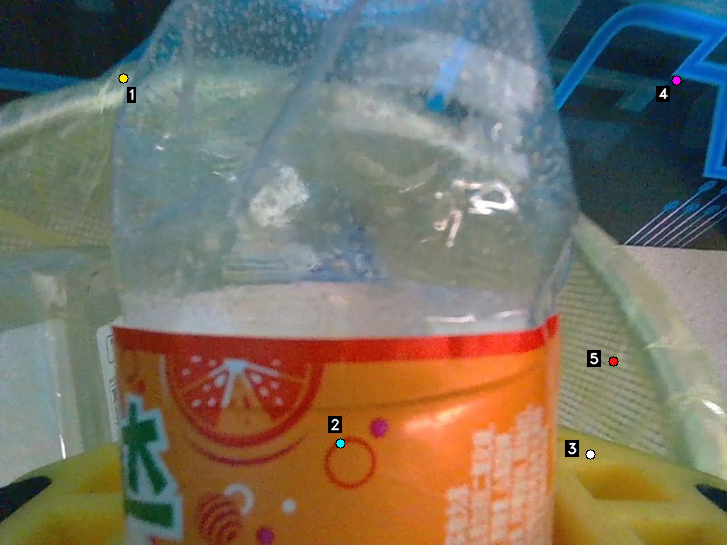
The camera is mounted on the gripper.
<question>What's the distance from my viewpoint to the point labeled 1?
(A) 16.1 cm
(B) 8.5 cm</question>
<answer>A</answer>
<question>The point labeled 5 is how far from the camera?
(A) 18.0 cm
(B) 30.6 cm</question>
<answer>A</answer>
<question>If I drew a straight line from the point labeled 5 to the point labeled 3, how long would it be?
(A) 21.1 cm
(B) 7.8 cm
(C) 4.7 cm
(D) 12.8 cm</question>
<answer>D</answer>
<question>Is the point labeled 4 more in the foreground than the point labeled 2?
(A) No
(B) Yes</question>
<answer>A</answer>
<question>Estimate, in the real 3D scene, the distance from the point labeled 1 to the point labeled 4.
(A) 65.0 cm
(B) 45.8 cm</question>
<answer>B</answer>
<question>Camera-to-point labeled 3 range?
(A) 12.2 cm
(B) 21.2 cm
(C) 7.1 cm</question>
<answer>C</answer>
